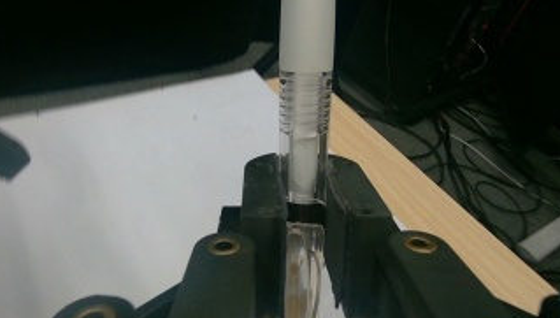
Prompt: Estimate the depth separation of the spot at x=478, y=57 relative to the spot at x=420, y=58. No need to be exact.
Response: 0.4 m

Prompt: In this picture, how far from the camera is the spot at x=536, y=290? No need to be exact.
Response: 0.3 m

Prompt: Quick one: how much further out is the spot at x=378, y=21 than the spot at x=395, y=297? No need to be exact.
Response: 1.3 m

Prompt: Depth of the spot at x=387, y=127 from the viewer? No need to be exact.
Response: 1.5 m

Prompt: What distance is there between the spot at x=464, y=101 and the spot at x=420, y=58? No need to be exact.
Response: 0.6 m

Prompt: I'd like the distance from the camera to the spot at x=464, y=101. No need to be exact.
Response: 1.7 m

